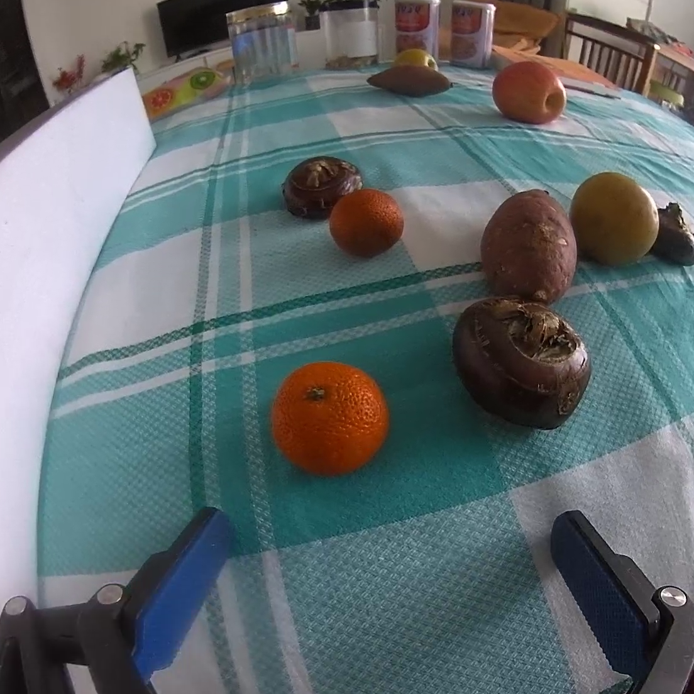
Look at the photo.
If I poke the dark brown round fruit @ 523,364 on its right side, will it slide toward the centre of the photo?
[A] no
[B] yes
[B]
After swapping the small orange @ 330,412 with the dark brown round fruit @ 523,364, is the small orange @ 330,412 on the right or left side of the dark brown round fruit @ 523,364, as seen by the camera?
[A] left
[B] right
[B]
Hit the yellow fruit @ 613,216 from its left side, as seen in the image: would it move toward the picture's middle?
[A] no
[B] yes
[A]
Which would survive longer if the image were gradually cropped from the left: the small orange @ 330,412 or the yellow fruit @ 613,216?
[A] the small orange
[B] the yellow fruit
[B]
If the rule is 'grab the red apple unless it is farther from the camera than the dark brown round fruit @ 523,364', should the red apple be grabbed?
[A] no
[B] yes
[A]
